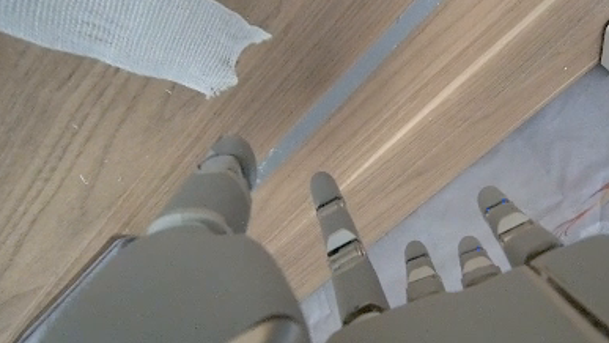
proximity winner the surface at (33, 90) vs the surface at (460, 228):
the surface at (33, 90)
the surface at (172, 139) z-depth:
25.8 centimeters
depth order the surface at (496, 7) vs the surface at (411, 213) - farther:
the surface at (411, 213)
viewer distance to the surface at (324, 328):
52.2 centimeters
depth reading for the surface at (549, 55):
34.2 centimeters
